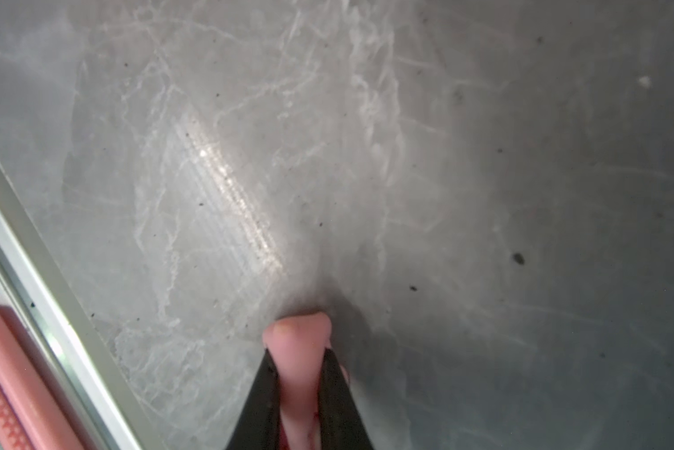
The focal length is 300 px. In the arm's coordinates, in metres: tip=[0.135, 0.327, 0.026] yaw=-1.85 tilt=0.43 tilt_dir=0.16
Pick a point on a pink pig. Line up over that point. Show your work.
Pink pig: at (299, 333)
Spot straight below the gripper: (295, 364)
Gap right in the picture ~ 0.002 m
Gap up in the picture ~ 0.012 m
Picture right, in the arm's axes = (cos(yaw), sin(yaw)) = (cos(-1.85), sin(-1.85)) = (-0.276, -0.961)
Picture up, in the arm's axes = (-sin(yaw), cos(yaw)) = (0.961, -0.276)
Move = gap right * picture right + gap up * picture up = 0.002 * (-0.276, -0.961) + 0.012 * (0.961, -0.276) = (0.011, -0.005) m
New position = tip + move = (0.135, 0.327) + (0.011, -0.005) = (0.146, 0.322) m
Distance to move = sqrt(0.011**2 + (-0.005)**2) = 0.012 m
Lined up already (within 0.02 m)? 0.012 < 0.02, so yes
